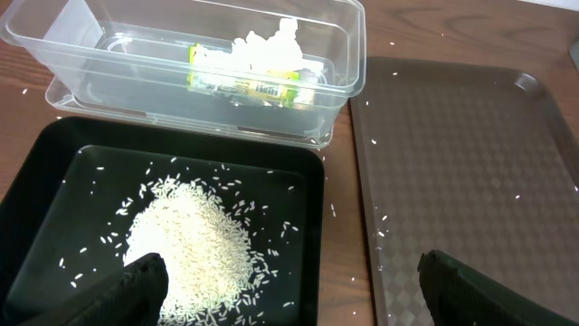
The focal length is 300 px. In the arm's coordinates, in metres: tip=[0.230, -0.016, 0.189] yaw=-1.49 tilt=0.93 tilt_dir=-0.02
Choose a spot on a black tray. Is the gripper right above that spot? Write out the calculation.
Black tray: at (57, 213)
Where the gripper would land: (260, 296)
Offset right in the image ≈ -0.200 m
Offset up in the image ≈ 0.071 m
Image right, in the arm's axes = (cos(yaw), sin(yaw)) = (cos(-1.49), sin(-1.49)) = (0.081, -0.997)
Image up, in the arm's axes = (-sin(yaw), cos(yaw)) = (0.997, 0.081)
Move = offset right · image right + offset up · image up = -0.200 · (0.081, -0.997) + 0.071 · (0.997, 0.081) = (0.055, 0.205) m
Goal = tip + move = (0.230, -0.016) + (0.055, 0.205) = (0.285, 0.189) m
Distance to move = √(0.055² + 0.205²) = 0.212 m
Lined up (within 0.02 m)? 0.212 ≥ 0.02, so no
